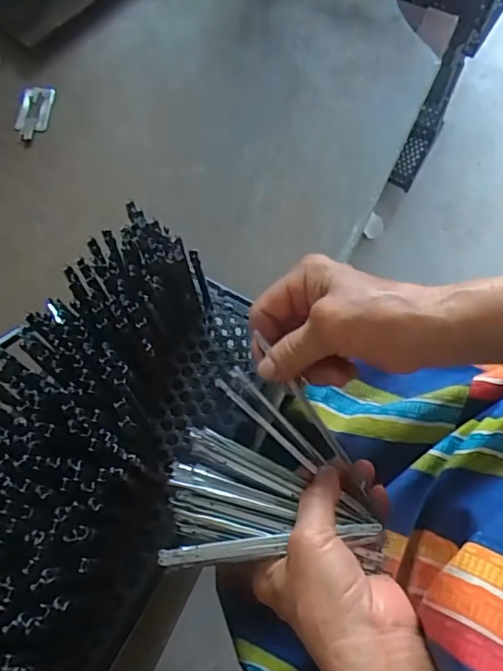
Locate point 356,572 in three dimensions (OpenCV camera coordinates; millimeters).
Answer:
(56, 127, 287)

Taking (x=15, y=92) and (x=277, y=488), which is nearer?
(x=277, y=488)

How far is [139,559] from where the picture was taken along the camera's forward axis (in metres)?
0.338

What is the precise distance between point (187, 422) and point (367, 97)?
40.5cm

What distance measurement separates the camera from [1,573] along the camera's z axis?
263 mm

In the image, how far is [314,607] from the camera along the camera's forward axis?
27.9cm

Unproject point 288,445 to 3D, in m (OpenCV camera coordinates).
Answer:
(0.025, 0.074, 0.362)

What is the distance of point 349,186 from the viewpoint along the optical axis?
0.527 metres

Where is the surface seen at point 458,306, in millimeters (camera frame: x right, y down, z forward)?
(114, -16, 296)

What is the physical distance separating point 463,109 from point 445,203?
0.256 meters

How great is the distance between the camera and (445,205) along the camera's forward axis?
1.165 meters

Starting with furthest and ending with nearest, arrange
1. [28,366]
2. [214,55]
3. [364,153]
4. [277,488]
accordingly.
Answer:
[214,55] → [364,153] → [277,488] → [28,366]

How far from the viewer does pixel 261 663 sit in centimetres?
46.1

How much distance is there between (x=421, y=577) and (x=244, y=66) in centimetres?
52.5

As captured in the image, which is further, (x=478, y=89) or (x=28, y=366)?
(x=478, y=89)

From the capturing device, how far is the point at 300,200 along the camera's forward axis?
525 mm

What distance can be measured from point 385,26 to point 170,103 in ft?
0.860

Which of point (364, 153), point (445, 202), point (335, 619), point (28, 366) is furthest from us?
point (445, 202)

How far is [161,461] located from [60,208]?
0.953 feet

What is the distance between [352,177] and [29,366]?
36.3 centimetres

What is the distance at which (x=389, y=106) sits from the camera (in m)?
0.561

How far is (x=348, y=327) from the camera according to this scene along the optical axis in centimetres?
29.9

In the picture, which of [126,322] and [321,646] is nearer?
[321,646]
